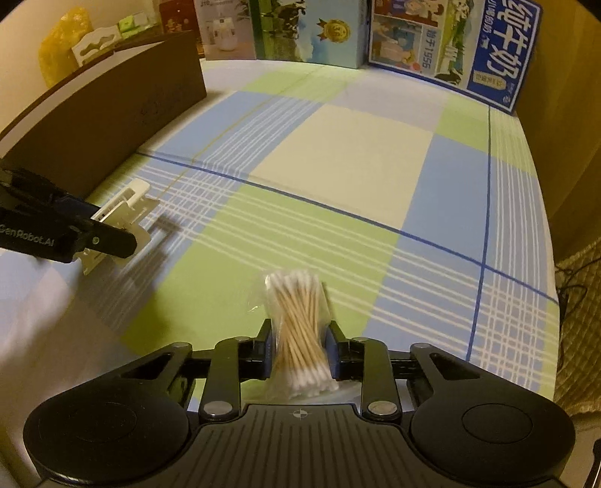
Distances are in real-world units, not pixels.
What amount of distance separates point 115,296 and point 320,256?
6.63 inches

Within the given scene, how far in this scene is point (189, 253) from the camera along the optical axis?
211 mm

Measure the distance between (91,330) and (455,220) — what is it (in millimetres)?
319

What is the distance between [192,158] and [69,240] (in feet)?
0.653

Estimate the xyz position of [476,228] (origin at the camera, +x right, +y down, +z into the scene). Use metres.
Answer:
(0.155, -0.028, 0.212)

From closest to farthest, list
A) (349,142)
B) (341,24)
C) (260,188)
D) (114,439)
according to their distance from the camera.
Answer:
(114,439) < (260,188) < (349,142) < (341,24)

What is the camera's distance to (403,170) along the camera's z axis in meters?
0.252

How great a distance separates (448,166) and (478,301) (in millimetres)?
155

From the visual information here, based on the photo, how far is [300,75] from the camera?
391 millimetres

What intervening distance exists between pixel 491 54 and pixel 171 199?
50.4 cm

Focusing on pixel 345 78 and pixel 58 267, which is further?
pixel 345 78

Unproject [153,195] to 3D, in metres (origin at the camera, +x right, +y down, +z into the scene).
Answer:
(-0.149, -0.066, 0.254)

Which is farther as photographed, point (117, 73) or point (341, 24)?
point (341, 24)

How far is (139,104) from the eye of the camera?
272 mm

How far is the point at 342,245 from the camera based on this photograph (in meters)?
0.209

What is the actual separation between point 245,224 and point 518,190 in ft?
0.958

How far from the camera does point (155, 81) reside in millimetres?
273

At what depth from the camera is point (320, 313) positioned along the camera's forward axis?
145 mm

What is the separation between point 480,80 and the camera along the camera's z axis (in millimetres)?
322

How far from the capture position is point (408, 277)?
0.191 metres

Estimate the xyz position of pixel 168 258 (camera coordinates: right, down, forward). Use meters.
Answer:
(-0.106, -0.002, 0.210)

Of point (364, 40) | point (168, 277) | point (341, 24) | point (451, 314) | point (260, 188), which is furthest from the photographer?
point (364, 40)

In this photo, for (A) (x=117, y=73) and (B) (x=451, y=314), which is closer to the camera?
(B) (x=451, y=314)
